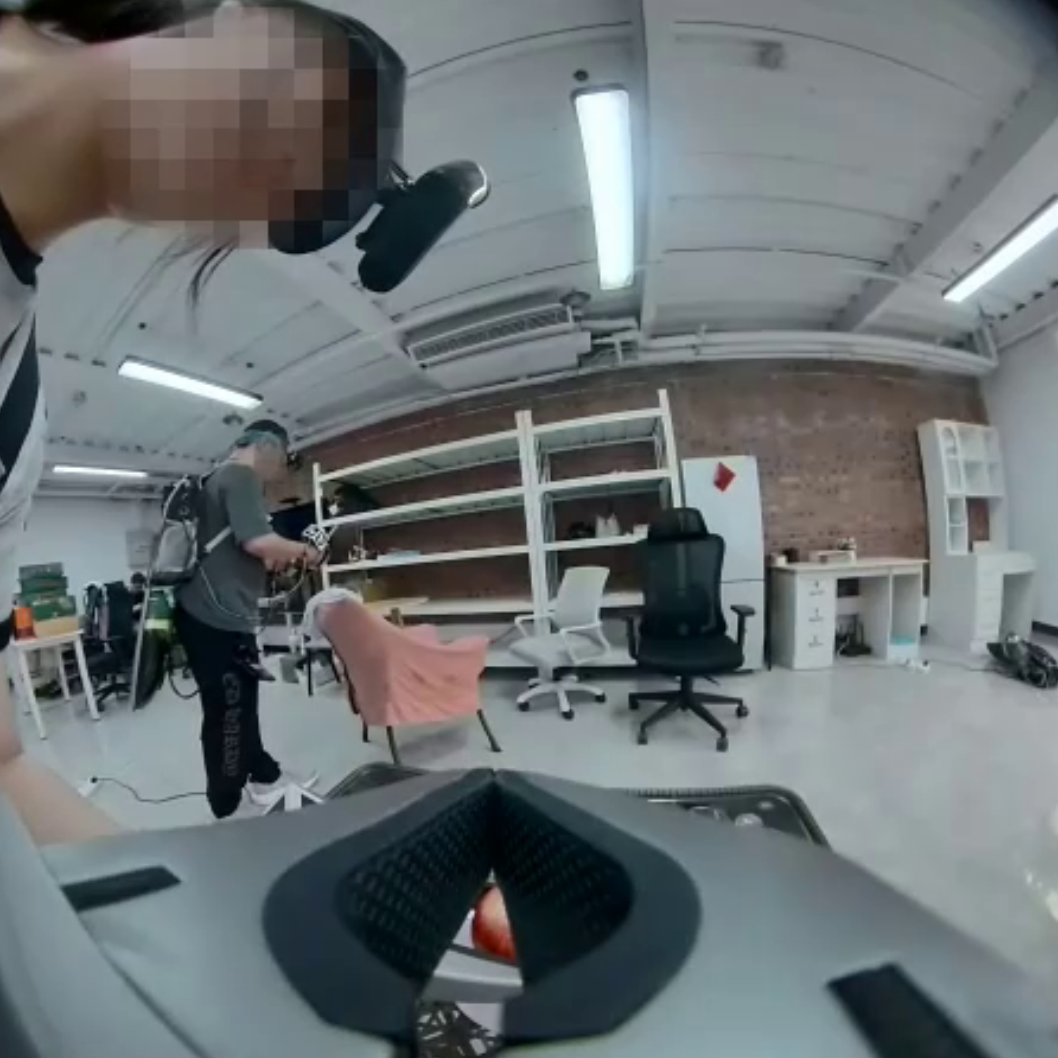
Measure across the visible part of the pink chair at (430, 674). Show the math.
Physical span ≈ 55.1 cm
Endpoints: (349, 684), (481, 669)
Span in the image = √((481 - 349)² + (684 - 669)²) = 133 px
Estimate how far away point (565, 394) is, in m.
2.68
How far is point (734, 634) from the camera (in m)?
2.05
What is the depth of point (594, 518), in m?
2.67
